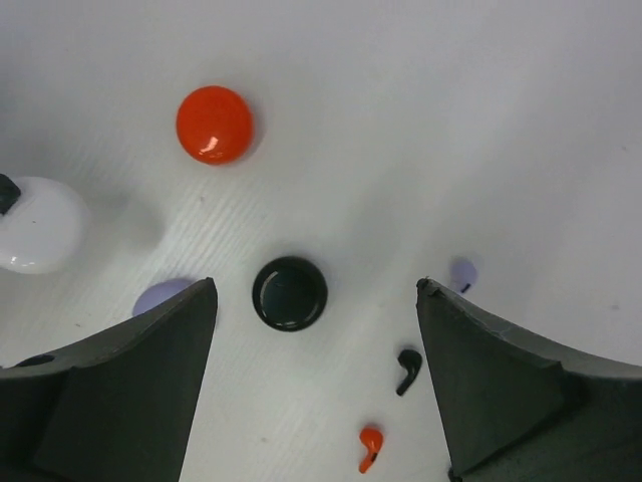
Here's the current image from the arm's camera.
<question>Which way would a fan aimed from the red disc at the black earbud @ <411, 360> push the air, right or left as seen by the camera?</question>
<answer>right</answer>
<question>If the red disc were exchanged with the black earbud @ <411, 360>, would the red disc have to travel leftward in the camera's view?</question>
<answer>no</answer>
